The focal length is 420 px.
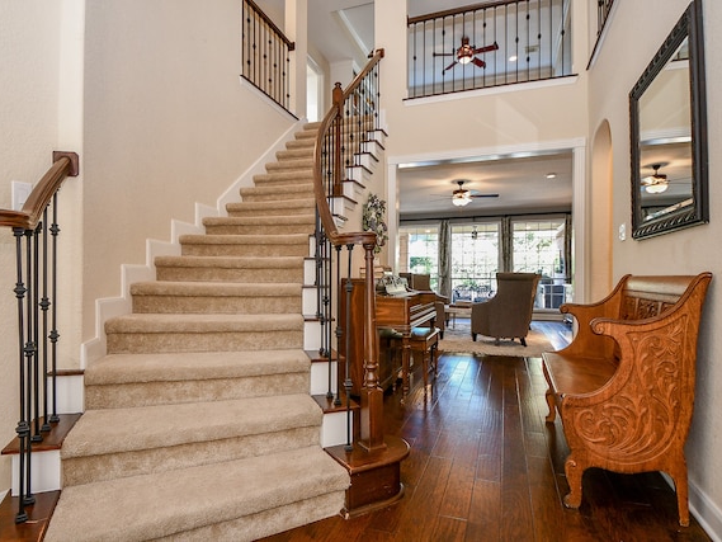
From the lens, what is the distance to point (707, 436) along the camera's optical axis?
171cm

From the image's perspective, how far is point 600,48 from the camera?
385 centimetres

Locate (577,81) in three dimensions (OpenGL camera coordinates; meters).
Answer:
(2.36, 2.06, -4.60)

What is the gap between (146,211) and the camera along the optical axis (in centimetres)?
280

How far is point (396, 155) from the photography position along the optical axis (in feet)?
17.2

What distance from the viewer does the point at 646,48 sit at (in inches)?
96.7

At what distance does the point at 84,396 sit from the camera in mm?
1925

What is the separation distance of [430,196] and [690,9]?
6.60 meters

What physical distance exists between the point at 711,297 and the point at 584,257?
2867mm

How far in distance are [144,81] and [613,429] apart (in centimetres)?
334

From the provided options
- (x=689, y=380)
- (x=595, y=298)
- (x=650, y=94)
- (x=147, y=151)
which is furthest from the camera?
(x=595, y=298)

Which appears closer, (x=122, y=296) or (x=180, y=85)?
(x=122, y=296)

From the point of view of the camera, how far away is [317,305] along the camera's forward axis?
2.46m

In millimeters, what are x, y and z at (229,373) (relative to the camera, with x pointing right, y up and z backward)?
(-662, -514, -2055)

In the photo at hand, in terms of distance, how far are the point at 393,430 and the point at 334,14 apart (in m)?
6.80

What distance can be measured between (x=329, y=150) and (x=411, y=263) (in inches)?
294

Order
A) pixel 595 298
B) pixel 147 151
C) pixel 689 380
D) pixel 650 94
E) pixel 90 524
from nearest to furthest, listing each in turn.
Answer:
pixel 90 524 → pixel 689 380 → pixel 650 94 → pixel 147 151 → pixel 595 298

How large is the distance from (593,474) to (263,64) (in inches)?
208

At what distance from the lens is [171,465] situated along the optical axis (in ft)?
5.61

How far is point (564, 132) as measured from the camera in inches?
183

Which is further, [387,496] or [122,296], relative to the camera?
[122,296]

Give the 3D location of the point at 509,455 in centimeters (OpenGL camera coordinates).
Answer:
(81, -101, -230)

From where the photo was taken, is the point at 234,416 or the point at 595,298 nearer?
the point at 234,416
